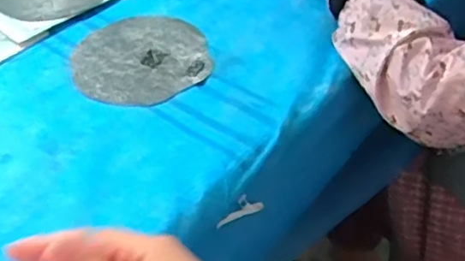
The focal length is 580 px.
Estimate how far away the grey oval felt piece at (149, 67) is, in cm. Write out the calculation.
Edges: (74, 84), (206, 40)
Real size ≈ 14.8 cm
Size in pixels = √((206 - 74)² + (84 - 40)²) = 139 px
Depth = focal length · real size / size in pixels = 580 · 14.8 / 139 = 61.8 cm
